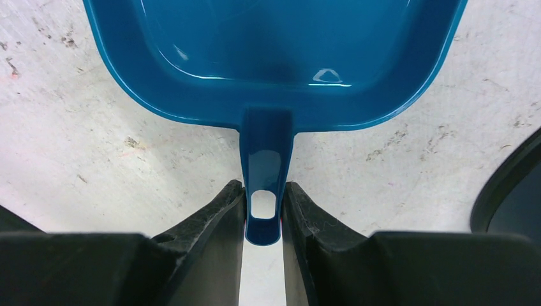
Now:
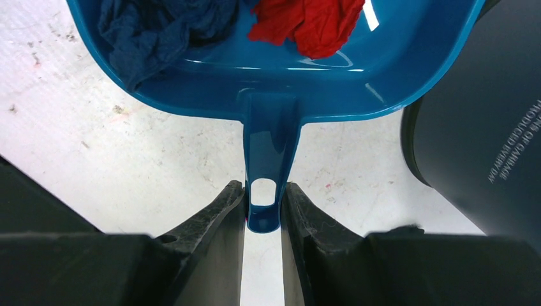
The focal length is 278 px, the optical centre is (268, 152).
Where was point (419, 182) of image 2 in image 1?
hidden
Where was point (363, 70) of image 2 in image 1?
moved
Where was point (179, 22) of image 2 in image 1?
moved
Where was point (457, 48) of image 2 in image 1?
moved
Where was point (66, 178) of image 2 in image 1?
[55, 211]
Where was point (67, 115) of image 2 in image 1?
[59, 143]
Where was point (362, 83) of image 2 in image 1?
moved
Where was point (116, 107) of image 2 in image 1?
[129, 139]
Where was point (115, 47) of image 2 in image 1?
moved
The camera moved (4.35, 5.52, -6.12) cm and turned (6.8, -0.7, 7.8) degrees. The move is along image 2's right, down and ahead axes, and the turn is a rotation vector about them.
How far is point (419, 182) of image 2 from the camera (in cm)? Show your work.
Same point in image 1: hidden, so can't triangulate
Depth ≈ 31.5 cm
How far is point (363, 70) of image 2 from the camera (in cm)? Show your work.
Same point in image 1: it moved, so can't triangulate
Depth ≈ 10.8 cm
